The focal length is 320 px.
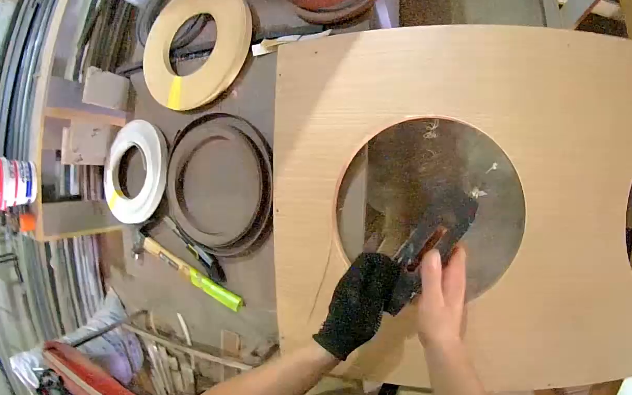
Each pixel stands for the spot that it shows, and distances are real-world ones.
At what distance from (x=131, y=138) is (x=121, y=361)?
1.54 m

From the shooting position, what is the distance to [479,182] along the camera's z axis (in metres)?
1.14

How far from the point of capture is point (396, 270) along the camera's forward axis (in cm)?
38.2

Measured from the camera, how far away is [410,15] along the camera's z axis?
3.772 ft

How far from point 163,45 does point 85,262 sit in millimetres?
1928

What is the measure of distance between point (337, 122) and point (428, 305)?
305mm

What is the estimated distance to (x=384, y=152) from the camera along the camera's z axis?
1.20 metres

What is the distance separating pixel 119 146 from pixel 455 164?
1125mm

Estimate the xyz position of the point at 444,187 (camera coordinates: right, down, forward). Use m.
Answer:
(0.493, -0.039, 1.164)

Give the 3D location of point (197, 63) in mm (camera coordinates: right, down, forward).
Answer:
(-260, -283, 613)

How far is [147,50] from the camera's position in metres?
0.61

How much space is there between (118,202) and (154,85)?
286 mm

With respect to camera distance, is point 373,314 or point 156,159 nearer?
point 373,314

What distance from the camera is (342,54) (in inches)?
19.25

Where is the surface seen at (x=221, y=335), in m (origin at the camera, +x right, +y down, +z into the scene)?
(-0.519, 0.736, 1.556)

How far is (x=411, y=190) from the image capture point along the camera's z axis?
118.8 cm

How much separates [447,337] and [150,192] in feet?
2.00

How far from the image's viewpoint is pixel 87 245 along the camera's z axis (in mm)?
1785

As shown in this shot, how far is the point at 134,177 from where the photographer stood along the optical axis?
0.68 metres
